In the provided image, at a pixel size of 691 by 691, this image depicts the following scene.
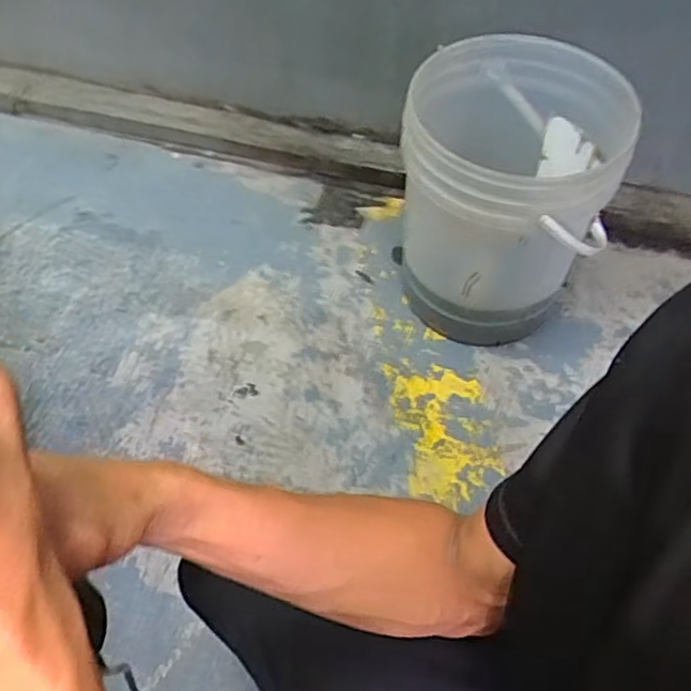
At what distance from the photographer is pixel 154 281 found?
1224mm

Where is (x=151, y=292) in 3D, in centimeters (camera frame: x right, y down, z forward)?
(-34.1, -9.3, 121.5)

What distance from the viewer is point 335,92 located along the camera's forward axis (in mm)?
1410

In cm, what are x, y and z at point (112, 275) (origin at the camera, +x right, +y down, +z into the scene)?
(-41.4, -12.5, 122.9)

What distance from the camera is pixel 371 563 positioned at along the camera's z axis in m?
0.442

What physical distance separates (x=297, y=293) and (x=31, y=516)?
1013 millimetres

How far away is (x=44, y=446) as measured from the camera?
105.7 cm

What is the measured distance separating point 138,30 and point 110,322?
62.3cm

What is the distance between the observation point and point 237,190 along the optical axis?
1370 millimetres

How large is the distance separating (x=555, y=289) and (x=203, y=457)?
603 millimetres

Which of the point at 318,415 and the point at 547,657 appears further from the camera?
the point at 318,415

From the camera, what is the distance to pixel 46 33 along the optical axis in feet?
4.751

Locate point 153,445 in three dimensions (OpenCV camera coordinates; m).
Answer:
(-0.291, 0.152, 1.049)

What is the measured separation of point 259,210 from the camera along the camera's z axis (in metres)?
1.343

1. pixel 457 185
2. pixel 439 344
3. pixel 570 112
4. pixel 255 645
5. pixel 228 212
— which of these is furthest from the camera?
pixel 228 212

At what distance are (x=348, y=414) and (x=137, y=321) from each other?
40.1cm

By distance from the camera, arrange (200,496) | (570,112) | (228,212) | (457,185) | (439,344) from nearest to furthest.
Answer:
(200,496), (457,185), (570,112), (439,344), (228,212)

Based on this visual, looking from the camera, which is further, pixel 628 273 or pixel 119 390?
pixel 628 273

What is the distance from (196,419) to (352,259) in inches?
16.50

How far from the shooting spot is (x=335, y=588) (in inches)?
16.95

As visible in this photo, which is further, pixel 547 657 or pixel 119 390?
pixel 119 390

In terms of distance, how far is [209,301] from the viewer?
1.198 m

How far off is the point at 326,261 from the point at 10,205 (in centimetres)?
62.9
